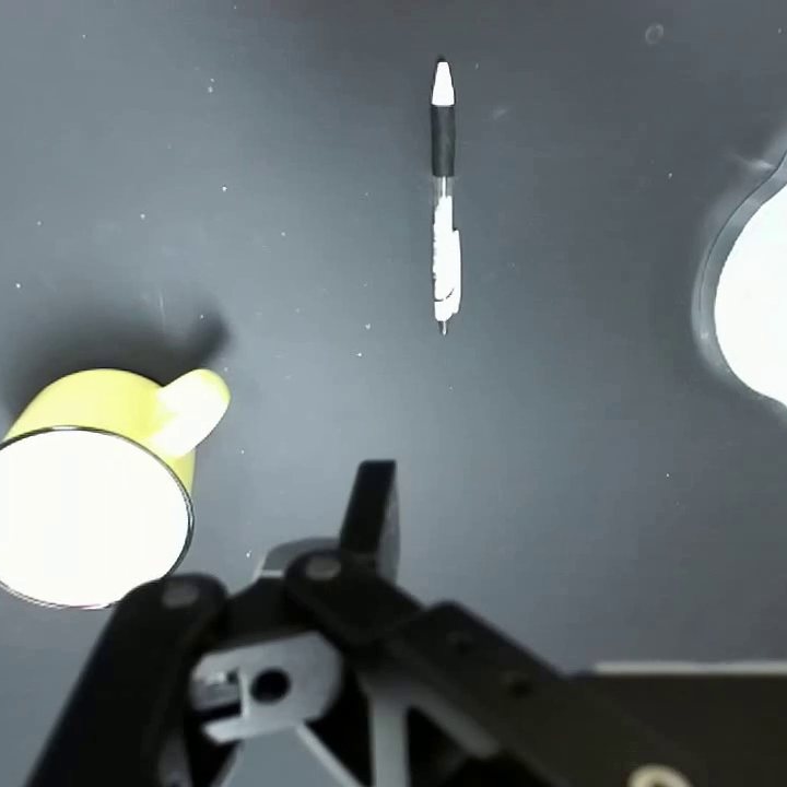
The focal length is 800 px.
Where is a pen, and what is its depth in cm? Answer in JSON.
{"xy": [442, 96], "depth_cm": 39.7}
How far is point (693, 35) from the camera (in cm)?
41.9
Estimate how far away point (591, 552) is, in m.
0.540
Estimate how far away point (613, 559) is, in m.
0.547
